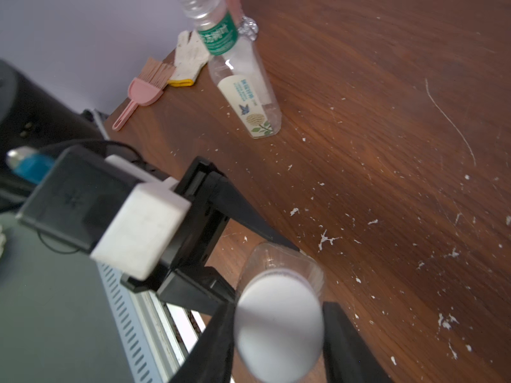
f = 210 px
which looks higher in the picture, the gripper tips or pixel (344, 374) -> The gripper tips are higher in the picture.
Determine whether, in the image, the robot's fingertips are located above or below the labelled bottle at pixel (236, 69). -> The robot's fingertips appear below the labelled bottle at pixel (236, 69) in the image.
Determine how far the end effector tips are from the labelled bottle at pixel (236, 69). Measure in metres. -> The gap is 0.256 m.
